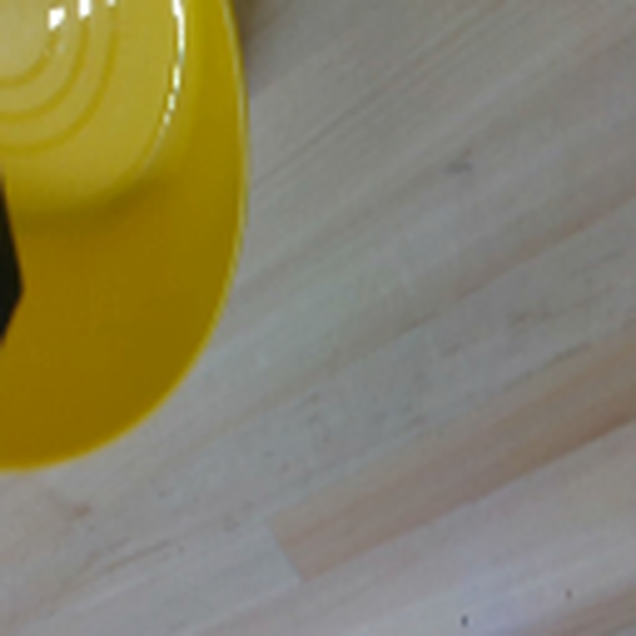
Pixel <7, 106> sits 6 in from the camera.
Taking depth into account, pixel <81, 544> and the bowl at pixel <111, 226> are 5 in apart.
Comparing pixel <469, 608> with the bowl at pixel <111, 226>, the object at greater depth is pixel <469, 608>.
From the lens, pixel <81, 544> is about 9 in away.
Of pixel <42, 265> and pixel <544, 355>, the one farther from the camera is pixel <544, 355>.
